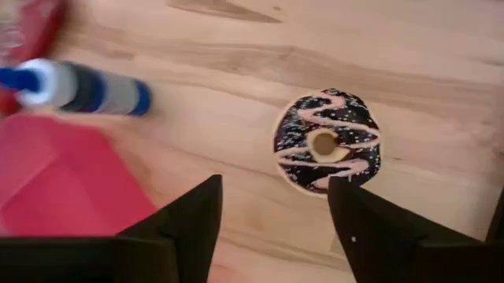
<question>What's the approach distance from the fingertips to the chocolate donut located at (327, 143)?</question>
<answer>About 2.9 inches along the axis.</answer>
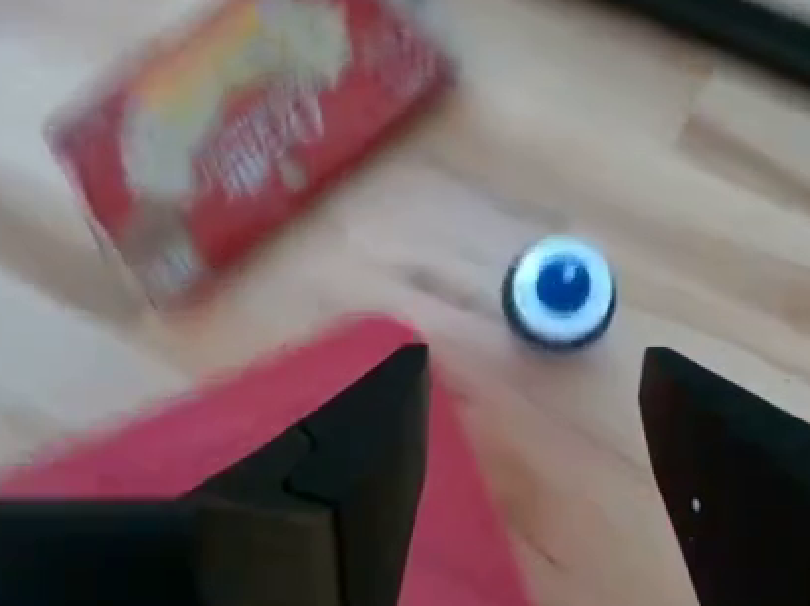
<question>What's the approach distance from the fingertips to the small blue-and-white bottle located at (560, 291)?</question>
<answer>About 2.5 inches along the axis.</answer>
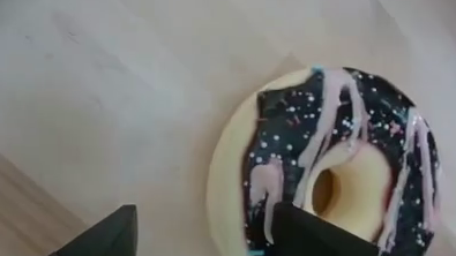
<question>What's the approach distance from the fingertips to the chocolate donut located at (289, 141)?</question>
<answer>About 0.4 inches along the axis.</answer>
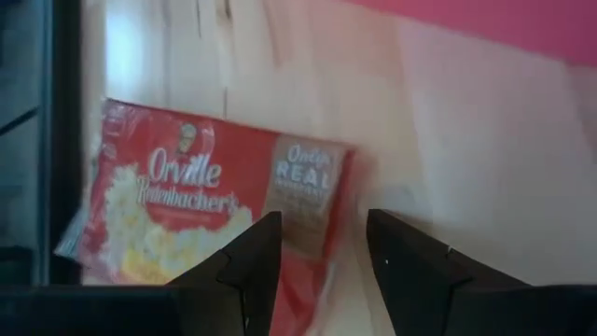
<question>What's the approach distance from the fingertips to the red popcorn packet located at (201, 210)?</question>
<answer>About 1.2 inches along the axis.</answer>
